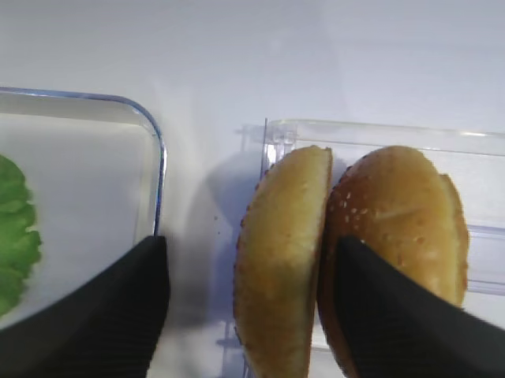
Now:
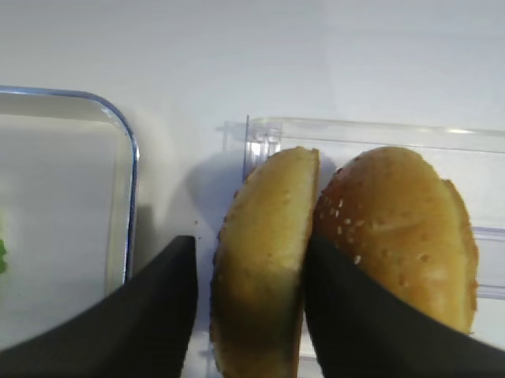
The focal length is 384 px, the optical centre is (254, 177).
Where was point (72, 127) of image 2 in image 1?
[106, 130]
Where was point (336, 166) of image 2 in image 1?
[346, 165]
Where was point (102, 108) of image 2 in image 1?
[133, 110]
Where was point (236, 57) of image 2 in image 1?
[254, 66]
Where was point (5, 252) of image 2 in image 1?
[40, 242]
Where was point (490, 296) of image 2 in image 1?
[491, 292]
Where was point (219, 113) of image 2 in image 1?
[239, 117]
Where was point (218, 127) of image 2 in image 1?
[237, 130]
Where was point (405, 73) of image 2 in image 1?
[412, 81]
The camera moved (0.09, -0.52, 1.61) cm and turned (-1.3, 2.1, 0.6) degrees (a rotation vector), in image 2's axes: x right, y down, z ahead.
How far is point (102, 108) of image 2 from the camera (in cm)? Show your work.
Same point in image 1: (133, 110)
Lens distortion: small
With the camera's turn undone = (133, 110) rotated by (1.3, -2.1, -0.6) degrees = (116, 101)
Shift in x = 116 - 102 = 14 px
Pixels from centre = 116 - 254 = -138 px
Depth = (focal length * move right - pixels from centre * move ahead) / shift = (384 * 0.09 - (-138) * 1.61) / 14 = (34.56 - (-222.18)) / 14 = 256.74 / 14 = 18.3 cm
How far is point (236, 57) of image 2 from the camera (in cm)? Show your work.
Same point in image 1: (254, 66)
Lens distortion: small
With the camera's turn undone = (254, 66) rotated by (1.3, -2.1, -0.6) degrees = (239, 56)
Shift in x = 239 - 236 = 3 px, too small to triangulate
Estimated depth ~ 19.8 cm
